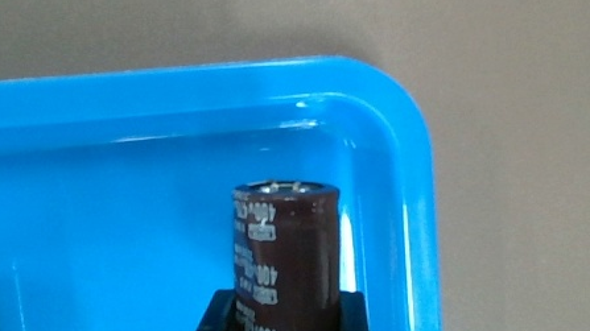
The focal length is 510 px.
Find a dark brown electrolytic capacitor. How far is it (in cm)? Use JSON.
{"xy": [284, 303], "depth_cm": 12.9}
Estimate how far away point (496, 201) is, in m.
0.217
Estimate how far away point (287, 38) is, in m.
0.196
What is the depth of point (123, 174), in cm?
19.0
